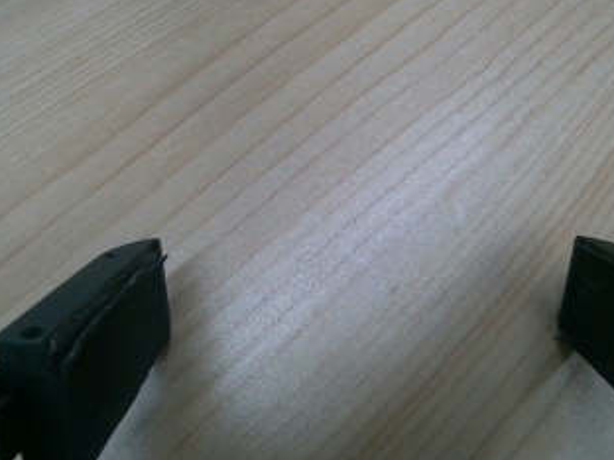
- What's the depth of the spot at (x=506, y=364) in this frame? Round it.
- 9 centimeters
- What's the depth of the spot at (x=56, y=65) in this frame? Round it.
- 13 centimeters
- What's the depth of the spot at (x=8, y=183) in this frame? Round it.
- 12 centimeters
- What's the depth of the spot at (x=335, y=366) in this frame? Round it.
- 10 centimeters
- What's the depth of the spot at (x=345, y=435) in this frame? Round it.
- 9 centimeters
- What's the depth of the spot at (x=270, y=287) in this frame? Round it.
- 10 centimeters
